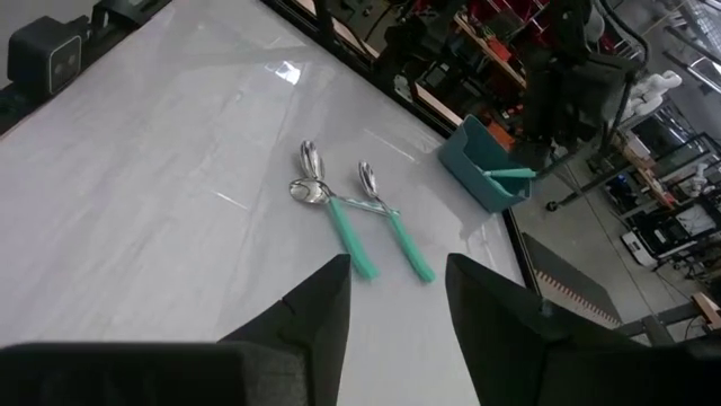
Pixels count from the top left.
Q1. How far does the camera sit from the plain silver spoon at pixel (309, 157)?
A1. 44.9 centimetres

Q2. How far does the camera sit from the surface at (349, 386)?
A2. 32.6 centimetres

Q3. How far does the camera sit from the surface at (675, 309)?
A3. 226.7 centimetres

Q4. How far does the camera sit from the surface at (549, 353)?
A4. 5.7 centimetres

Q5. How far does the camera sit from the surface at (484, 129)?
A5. 77.2 centimetres

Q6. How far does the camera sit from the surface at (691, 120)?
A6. 457.7 centimetres

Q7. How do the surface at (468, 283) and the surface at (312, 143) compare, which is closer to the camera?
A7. the surface at (468, 283)

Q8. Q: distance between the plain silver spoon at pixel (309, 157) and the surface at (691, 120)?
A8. 599.9 centimetres

